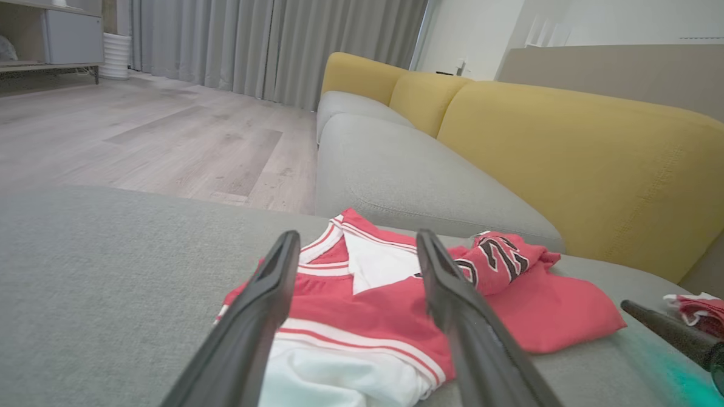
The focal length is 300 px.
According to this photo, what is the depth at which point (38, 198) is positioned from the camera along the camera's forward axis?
0.957 ft

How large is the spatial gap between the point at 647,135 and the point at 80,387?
3.103 feet

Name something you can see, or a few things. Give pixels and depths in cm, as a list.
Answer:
- garment (361, 312): 21.0 cm
- wooden floor (149, 136): 148.5 cm

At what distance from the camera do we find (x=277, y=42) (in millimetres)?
3163

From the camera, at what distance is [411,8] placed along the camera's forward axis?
10.520ft

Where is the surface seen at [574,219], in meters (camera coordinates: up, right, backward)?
(-0.041, 0.533, -0.742)

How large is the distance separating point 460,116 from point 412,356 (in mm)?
1423

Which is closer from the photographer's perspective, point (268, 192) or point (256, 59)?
point (268, 192)

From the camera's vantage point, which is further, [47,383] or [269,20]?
[269,20]

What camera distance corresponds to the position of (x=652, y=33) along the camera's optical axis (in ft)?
3.89

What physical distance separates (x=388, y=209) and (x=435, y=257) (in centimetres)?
50.0

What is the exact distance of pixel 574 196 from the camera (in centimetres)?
75.5

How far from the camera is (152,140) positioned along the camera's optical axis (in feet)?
4.77

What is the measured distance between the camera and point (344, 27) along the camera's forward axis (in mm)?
3188

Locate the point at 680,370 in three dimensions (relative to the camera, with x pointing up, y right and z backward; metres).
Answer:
(-0.160, 0.306, -0.264)

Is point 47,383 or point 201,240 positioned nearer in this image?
point 47,383

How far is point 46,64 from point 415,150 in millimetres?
2322

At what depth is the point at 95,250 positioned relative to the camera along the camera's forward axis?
233 mm
